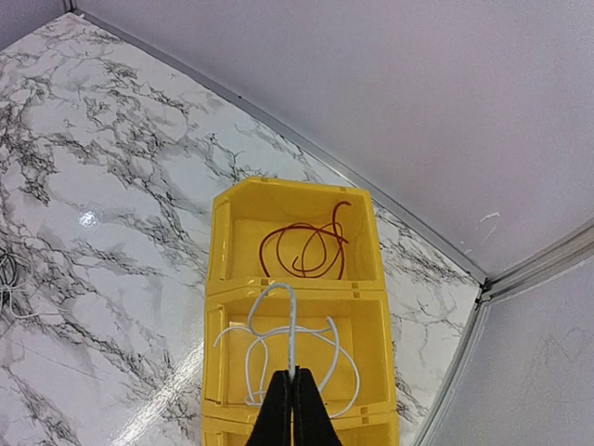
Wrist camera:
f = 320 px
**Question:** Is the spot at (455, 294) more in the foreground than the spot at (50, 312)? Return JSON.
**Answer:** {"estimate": false}

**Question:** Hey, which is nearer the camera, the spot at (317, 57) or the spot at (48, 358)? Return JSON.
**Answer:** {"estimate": "spot at (48, 358)"}

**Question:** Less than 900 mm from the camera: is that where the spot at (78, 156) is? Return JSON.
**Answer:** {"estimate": true}

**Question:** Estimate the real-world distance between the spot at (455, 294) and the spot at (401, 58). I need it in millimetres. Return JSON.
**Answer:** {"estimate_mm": 325}

